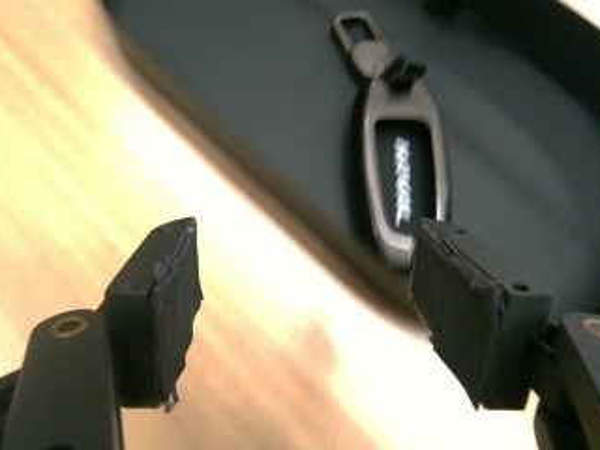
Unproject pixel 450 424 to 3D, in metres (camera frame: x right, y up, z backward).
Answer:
(0.057, -0.076, -0.159)

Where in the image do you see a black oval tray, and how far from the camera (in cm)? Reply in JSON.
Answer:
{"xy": [248, 94], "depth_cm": 19.7}

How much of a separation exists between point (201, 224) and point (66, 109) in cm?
8.8

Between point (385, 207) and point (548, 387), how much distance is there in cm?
10.9

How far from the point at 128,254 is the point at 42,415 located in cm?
12.7

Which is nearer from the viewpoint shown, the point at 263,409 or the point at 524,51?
the point at 263,409

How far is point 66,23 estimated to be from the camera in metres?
0.20

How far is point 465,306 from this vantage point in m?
0.08

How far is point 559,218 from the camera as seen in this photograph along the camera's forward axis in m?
0.19

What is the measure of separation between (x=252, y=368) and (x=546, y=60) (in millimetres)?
206

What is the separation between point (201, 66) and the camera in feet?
0.66

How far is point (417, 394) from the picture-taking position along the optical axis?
16.1cm

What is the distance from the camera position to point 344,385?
0.16 metres

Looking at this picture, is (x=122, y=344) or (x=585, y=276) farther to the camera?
(x=585, y=276)

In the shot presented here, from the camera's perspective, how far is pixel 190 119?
0.622 feet

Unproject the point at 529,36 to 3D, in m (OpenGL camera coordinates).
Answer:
(0.115, 0.095, -0.212)

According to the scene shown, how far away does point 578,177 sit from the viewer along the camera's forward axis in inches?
7.84

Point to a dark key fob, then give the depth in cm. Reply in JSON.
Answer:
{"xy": [398, 164], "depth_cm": 18.0}

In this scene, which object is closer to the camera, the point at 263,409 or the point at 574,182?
the point at 263,409
